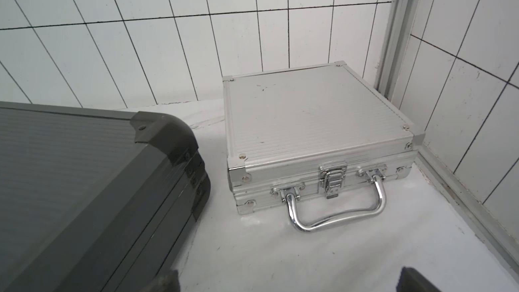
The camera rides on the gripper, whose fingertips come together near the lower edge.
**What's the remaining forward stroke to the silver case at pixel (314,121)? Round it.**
about 8 inches

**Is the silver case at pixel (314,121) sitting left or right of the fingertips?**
right

